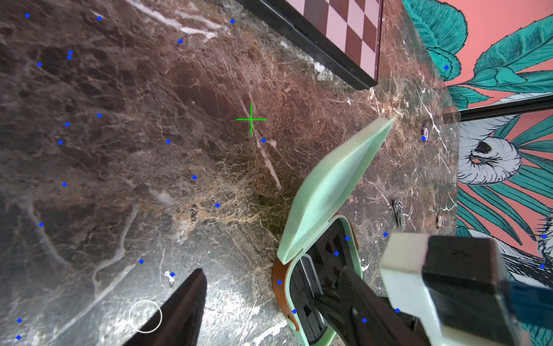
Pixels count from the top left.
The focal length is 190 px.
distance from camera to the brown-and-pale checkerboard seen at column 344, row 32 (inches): 8
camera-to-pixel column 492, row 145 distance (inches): 24
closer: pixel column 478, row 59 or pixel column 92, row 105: pixel column 92, row 105
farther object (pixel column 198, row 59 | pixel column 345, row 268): pixel column 198, row 59
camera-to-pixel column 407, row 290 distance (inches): 4
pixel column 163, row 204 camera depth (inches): 5
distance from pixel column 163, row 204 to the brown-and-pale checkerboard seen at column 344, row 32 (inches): 9
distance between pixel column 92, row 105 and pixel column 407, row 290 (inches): 7
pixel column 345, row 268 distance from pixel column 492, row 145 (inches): 34
